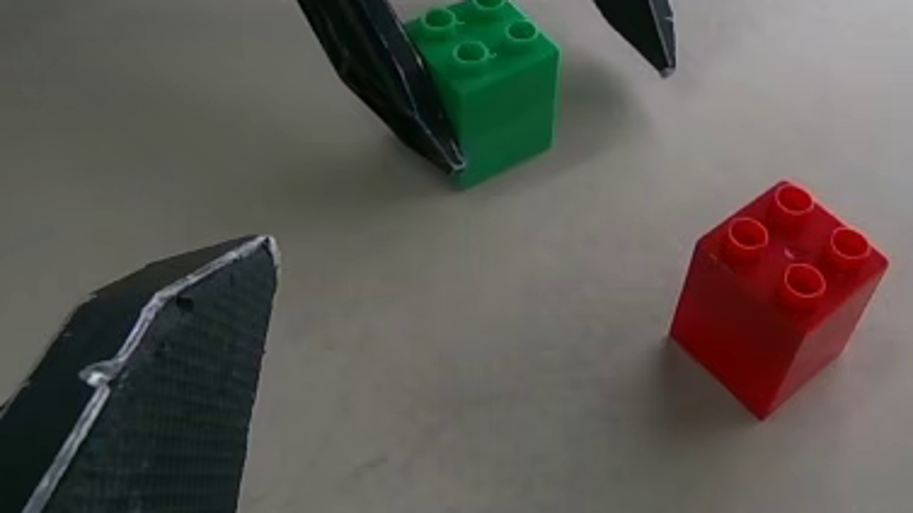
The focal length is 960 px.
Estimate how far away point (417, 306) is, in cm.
22.5
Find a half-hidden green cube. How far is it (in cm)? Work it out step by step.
Position in the image: (490, 61)
Endpoints: (441, 98), (557, 61)
Apparent size = √((557 - 441)² + (98 - 61)²) = 122 px
Physical size ≈ 3.0 cm
Depth = focal length × physical size / apparent size = 960 × 3.0 / 122 = 23.6 cm
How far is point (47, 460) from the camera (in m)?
0.060
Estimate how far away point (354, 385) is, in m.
0.210
